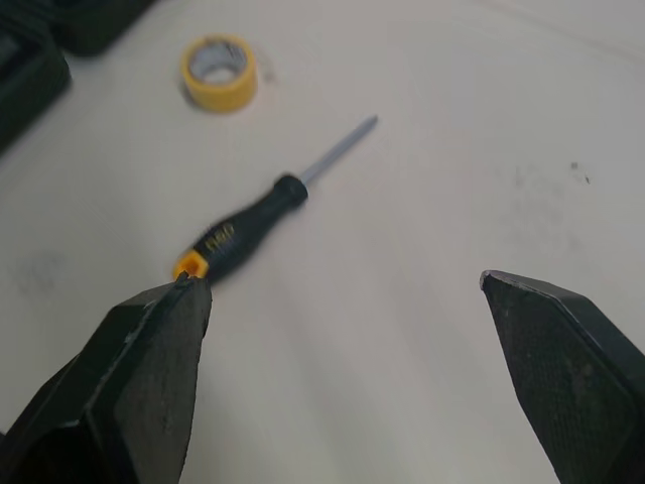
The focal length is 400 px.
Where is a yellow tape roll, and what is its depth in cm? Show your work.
Position in the image: (214, 55)
Edge pixels: (182, 73), (256, 73)
Apparent size = 256 - 182 = 74 px
Real size ≈ 4.2 cm
Depth = focal length × real size / apparent size = 400 × 4.2 / 74 = 22.7 cm
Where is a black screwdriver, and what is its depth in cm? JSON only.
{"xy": [232, 241], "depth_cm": 19.2}
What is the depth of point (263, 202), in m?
0.20
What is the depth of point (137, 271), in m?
0.20
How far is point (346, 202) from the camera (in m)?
0.22
